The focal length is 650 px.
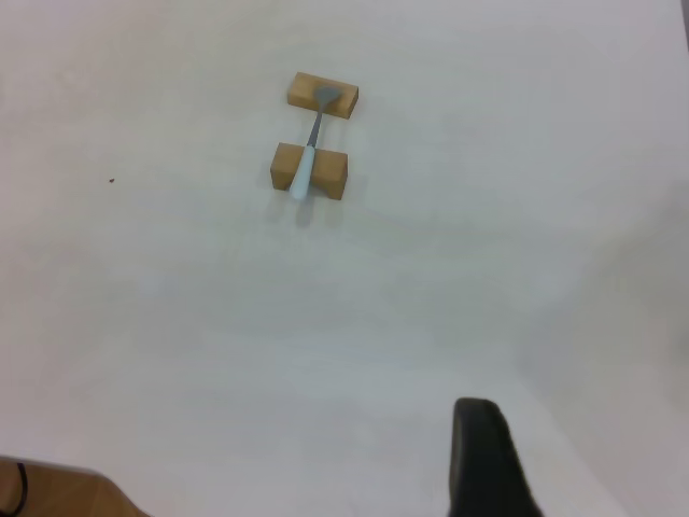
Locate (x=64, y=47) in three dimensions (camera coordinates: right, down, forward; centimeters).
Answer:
(-27.2, -21.4, 65.4)

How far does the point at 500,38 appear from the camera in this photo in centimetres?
65.2

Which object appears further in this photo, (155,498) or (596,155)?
(596,155)

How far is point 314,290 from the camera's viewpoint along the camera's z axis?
0.51 m

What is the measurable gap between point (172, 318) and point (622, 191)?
383mm

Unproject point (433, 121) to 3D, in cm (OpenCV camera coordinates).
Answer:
(8.6, -13.0, 59.8)

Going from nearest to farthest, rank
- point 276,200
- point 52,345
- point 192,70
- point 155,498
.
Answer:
point 155,498 → point 52,345 → point 276,200 → point 192,70

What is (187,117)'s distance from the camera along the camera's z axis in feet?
1.98

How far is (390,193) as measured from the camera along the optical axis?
21.91 inches

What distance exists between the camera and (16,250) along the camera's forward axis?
533 millimetres

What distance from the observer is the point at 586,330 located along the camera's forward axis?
0.49 meters

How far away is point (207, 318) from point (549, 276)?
267 millimetres

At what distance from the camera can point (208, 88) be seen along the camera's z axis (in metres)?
0.62

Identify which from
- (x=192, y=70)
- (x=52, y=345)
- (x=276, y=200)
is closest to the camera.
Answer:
(x=52, y=345)

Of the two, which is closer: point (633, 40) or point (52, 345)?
point (52, 345)

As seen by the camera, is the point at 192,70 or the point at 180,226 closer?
the point at 180,226

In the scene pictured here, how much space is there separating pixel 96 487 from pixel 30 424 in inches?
2.88

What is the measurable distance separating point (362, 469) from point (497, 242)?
0.695ft

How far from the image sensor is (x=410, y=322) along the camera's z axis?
0.49 m

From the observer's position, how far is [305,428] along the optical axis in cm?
45.3

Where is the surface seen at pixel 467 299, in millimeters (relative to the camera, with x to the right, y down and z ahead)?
(99, 28, 503)

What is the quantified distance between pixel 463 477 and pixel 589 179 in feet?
1.69

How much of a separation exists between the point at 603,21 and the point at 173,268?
19.20 inches
